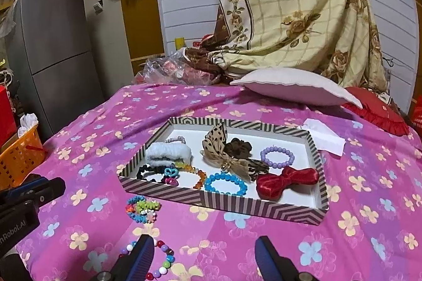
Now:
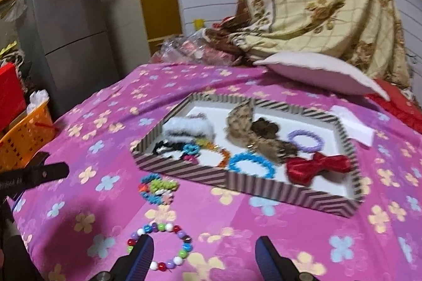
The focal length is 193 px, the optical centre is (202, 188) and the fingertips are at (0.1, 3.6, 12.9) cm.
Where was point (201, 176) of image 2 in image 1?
[180, 197]
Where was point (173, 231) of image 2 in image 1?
[158, 246]
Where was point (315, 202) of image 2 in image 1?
[282, 213]
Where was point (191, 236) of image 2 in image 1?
[173, 249]
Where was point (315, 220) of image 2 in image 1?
[284, 229]
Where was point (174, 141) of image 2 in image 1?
[156, 165]
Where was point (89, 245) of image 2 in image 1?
[84, 261]
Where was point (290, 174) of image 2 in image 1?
[260, 190]
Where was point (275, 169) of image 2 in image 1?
[247, 186]
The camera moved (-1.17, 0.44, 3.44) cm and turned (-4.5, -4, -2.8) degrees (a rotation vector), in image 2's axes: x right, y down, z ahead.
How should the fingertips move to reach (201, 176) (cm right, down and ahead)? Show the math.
In image 1: (180, 197)
Lens distortion: small
With the camera's turn undone = (180, 197) rotated by (4.5, 4, 2.8) degrees = (194, 181)
Parallax in x = 194 - 201 = -7 px, too small to triangulate
Depth by eye: about 25.3 cm
Right of the camera = (x - centre x) * depth / focal length = (201 - 202) * 25.3 / 193 = -0.1 cm
Down from the camera = (y - centre y) * depth / focal length = (176 - 188) * 25.3 / 193 = -1.6 cm
From the fingertips = (right, down, depth) - fingertips = (-0.1, -1.6, 25.3) - (0.1, 3.6, 12.9) = (-0.2, -5.2, 12.4) cm
Between the fingers? no
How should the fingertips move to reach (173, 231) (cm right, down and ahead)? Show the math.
In image 1: (158, 246)
Lens distortion: small
With the camera's turn undone = (158, 246) rotated by (4.5, 4, 2.8) degrees = (170, 227)
Parallax in y = 227 - 231 = -4 px, too small to triangulate
Depth by eye: about 21.8 cm
Right of the camera = (x - centre x) * depth / focal length = (173 - 202) * 21.8 / 193 = -3.3 cm
Down from the camera = (y - centre y) * depth / focal length = (231 - 188) * 21.8 / 193 = 4.9 cm
From the fingertips = (right, down, depth) - fingertips = (-3.3, 4.9, 21.8) - (0.1, 3.6, 12.9) = (-3.4, 1.3, 8.9) cm
Between the fingers? no
